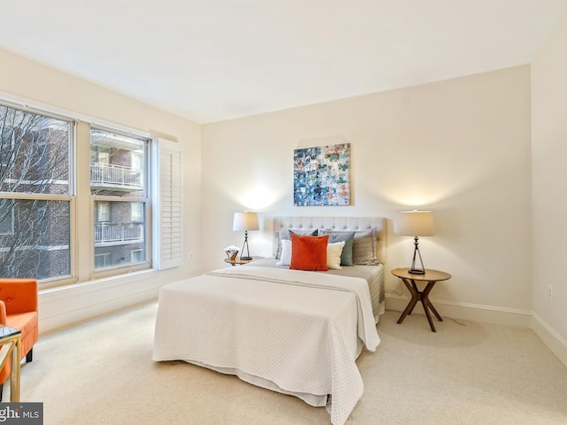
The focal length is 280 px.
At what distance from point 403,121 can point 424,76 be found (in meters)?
0.51

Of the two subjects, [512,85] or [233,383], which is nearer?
[233,383]

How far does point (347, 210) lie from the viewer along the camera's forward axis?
3655mm

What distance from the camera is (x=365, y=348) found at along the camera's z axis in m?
2.43

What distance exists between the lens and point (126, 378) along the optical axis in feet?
6.80

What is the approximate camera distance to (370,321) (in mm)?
2309

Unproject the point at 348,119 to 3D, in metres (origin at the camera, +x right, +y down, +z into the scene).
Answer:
(0.84, -1.20, 3.63)

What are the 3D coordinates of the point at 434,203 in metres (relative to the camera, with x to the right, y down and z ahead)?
(1.72, -0.10, 3.16)

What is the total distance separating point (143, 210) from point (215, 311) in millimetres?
2586

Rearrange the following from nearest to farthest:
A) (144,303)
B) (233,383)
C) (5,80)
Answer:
1. (233,383)
2. (5,80)
3. (144,303)

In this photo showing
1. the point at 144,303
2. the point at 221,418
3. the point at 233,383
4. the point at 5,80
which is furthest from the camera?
the point at 144,303

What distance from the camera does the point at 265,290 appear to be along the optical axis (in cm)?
223

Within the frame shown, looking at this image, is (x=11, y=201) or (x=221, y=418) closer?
(x=221, y=418)

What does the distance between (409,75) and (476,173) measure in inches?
50.4

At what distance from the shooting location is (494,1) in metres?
1.97

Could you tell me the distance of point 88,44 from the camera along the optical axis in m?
2.55

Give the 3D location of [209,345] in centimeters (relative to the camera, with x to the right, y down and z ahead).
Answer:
(-54, 99, 213)

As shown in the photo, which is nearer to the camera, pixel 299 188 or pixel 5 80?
pixel 5 80

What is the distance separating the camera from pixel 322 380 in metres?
1.69

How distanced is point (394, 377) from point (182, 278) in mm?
3429

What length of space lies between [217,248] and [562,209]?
4.17 meters

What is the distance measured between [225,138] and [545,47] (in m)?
3.90

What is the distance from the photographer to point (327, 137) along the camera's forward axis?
12.3ft
